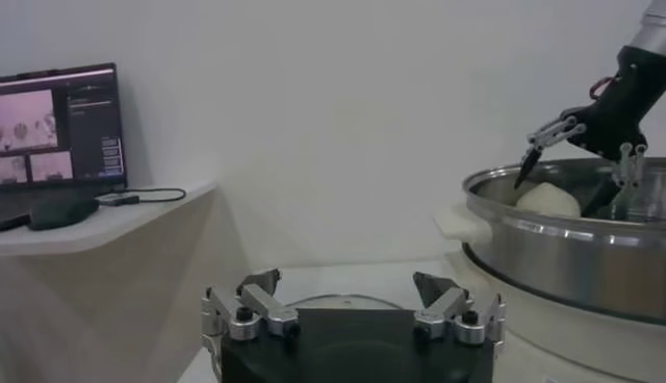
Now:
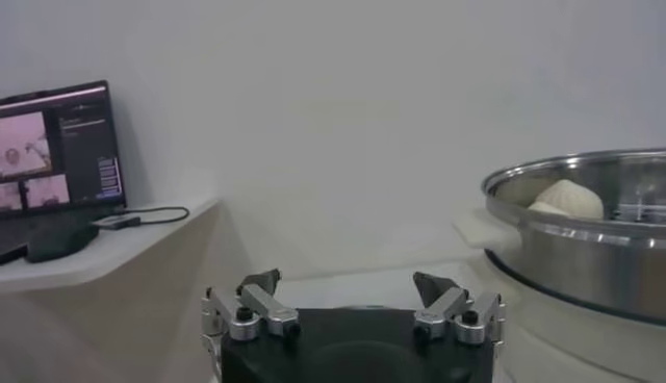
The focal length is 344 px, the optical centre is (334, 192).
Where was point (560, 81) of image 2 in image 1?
[554, 89]
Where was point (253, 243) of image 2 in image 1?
[247, 229]
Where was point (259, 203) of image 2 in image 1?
[255, 191]
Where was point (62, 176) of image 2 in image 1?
[67, 153]
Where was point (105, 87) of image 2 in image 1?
[113, 70]
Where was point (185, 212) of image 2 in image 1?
[182, 194]
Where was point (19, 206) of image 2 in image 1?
[24, 179]
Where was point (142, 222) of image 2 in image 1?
[140, 200]
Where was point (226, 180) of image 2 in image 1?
[224, 167]
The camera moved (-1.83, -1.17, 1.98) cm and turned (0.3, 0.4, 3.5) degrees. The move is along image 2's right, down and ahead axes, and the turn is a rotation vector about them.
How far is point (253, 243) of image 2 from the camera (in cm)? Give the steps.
Same point in image 1: (247, 229)
Lens distortion: small
Without the rotation = (247, 229) rotated by (-0.3, -0.4, -3.5) degrees = (247, 236)
Disparity in y = 236 - 243 = -7 px, too small to triangulate
Estimated depth ≈ 73.2 cm
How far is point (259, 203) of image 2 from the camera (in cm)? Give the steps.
Same point in image 1: (255, 191)
Lens distortion: small
Without the rotation = (255, 191) rotated by (-0.3, -0.4, -3.5) degrees = (253, 198)
Disparity in x = 253 - 259 = -6 px, too small to triangulate
Estimated depth ≈ 71.3 cm
